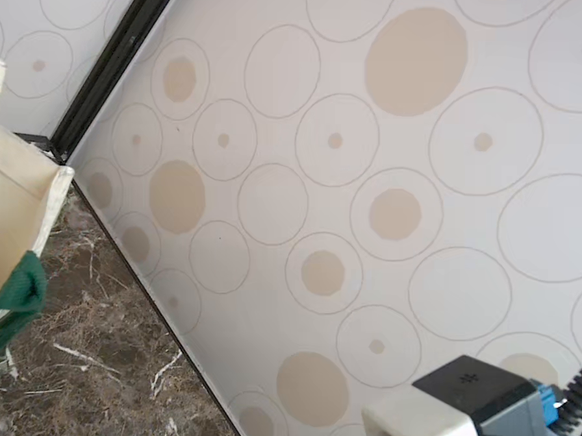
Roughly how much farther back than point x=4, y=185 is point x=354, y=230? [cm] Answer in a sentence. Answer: Relative to point x=4, y=185, point x=354, y=230 is further back by 31.7 cm.
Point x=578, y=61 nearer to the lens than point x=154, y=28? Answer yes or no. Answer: Yes.
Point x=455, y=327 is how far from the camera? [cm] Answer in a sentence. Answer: Point x=455, y=327 sits 54.4 cm from the camera.
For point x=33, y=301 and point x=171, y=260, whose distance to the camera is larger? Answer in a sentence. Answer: Between point x=33, y=301 and point x=171, y=260, the greater distance from the camera belongs to point x=171, y=260.
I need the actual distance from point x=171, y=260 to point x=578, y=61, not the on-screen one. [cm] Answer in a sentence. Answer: The distance from point x=171, y=260 to point x=578, y=61 is 52.7 cm.
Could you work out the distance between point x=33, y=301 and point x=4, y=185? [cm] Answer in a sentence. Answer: Point x=33, y=301 and point x=4, y=185 are 10.7 cm apart.
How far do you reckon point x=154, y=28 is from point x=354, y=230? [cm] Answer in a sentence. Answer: Measured point to point, point x=154, y=28 and point x=354, y=230 are 39.9 cm apart.
